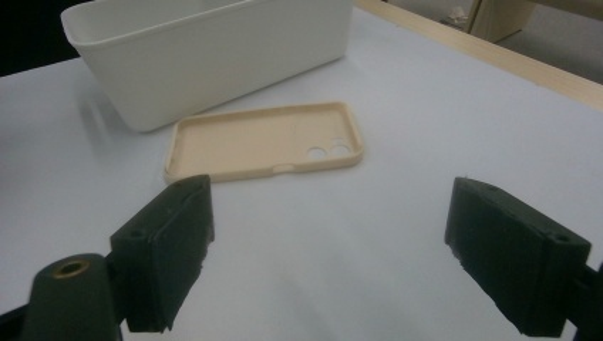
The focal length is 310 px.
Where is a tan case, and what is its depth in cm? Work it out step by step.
Location: (263, 142)
Endpoints: (169, 154), (359, 131)
Size in pixels = sqrt((359 - 169)^2 + (154 - 131)^2) = 191 px
Physical size ≈ 17.2 cm
Distance = focal length * physical size / size in pixels = 310 * 17.2 / 191 = 27.9 cm
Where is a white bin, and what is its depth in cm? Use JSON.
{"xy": [177, 64], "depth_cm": 26.9}
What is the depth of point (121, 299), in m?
0.07
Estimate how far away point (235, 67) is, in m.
0.30
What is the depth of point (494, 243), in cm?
7.8
